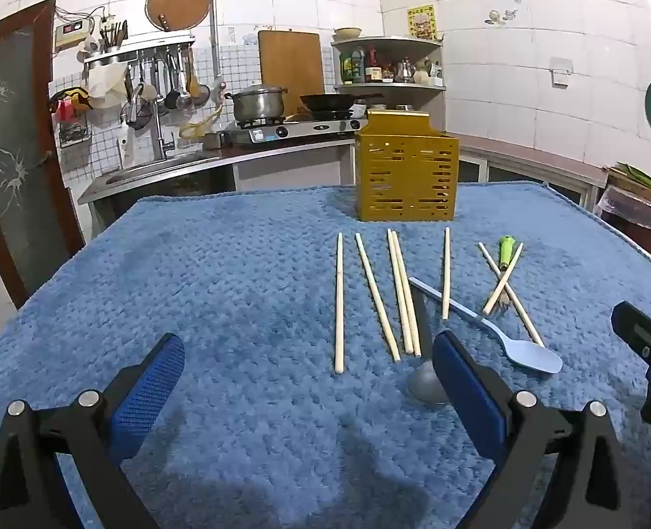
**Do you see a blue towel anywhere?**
Yes.

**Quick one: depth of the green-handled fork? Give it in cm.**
32.0 cm.

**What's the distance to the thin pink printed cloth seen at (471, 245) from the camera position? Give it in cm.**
Can't see any thin pink printed cloth.

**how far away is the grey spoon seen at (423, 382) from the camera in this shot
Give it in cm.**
17.9 cm.

